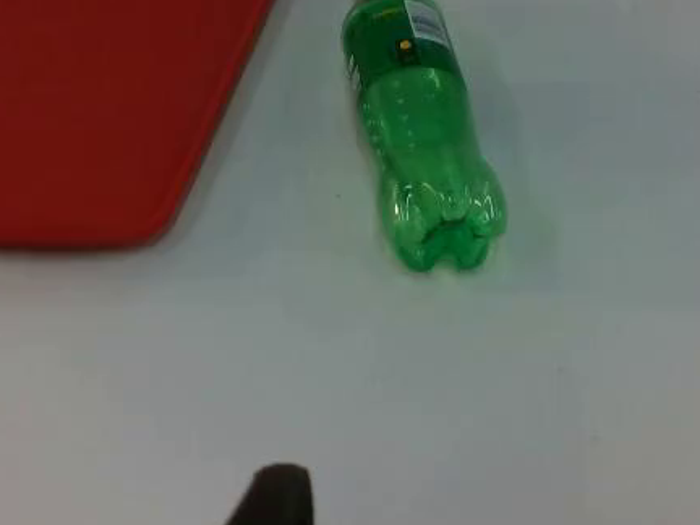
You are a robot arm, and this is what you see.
estimated 3D distance, the spot at (226, 381) to the tray seen at (51, 54)	27 centimetres.
estimated depth of the spot at (179, 213)	53 centimetres.
relative depth the tray seen at (51, 54) wrt the spot at (226, 381)	15 centimetres.
distance from camera to the spot at (550, 373)	46 centimetres.
the spot at (452, 167) distance from viewpoint	48 centimetres.
the spot at (572, 250) camera depth	50 centimetres.
camera depth of the spot at (409, 248)	48 centimetres.
the spot at (576, 235) distance to camera	51 centimetres.
